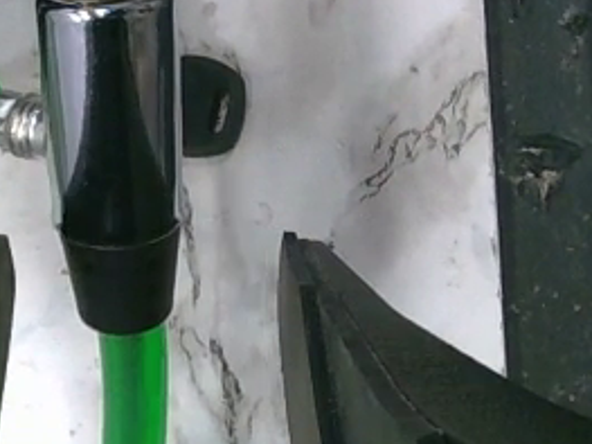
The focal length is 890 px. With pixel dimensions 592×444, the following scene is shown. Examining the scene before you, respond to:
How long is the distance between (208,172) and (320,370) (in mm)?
130

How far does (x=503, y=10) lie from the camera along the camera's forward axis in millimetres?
222

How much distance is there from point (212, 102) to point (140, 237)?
9.9cm

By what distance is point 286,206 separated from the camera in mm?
229

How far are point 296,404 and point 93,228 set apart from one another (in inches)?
1.57

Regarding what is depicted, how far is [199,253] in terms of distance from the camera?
0.765 feet

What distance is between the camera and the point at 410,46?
224mm

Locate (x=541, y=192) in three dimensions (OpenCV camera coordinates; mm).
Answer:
(58, -7, 219)

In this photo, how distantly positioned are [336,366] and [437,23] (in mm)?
143

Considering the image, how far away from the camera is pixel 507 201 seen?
0.221 metres

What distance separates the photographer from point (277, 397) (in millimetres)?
228

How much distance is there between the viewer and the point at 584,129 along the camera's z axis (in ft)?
0.714

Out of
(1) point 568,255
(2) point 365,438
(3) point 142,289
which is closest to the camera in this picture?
(2) point 365,438

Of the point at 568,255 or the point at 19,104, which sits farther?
the point at 568,255

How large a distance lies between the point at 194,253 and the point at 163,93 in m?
0.110

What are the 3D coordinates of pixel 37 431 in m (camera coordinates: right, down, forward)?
(-0.071, 0.057, 0.240)

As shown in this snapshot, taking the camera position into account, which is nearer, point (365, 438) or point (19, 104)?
point (365, 438)

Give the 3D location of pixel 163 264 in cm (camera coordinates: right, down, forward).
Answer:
(-2.1, 0.7, 14.0)

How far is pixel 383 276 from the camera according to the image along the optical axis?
0.223 meters

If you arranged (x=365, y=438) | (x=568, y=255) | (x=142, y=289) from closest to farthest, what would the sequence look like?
(x=365, y=438) → (x=142, y=289) → (x=568, y=255)

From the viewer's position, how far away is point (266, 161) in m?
0.230

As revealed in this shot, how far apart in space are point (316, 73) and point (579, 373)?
0.312 ft
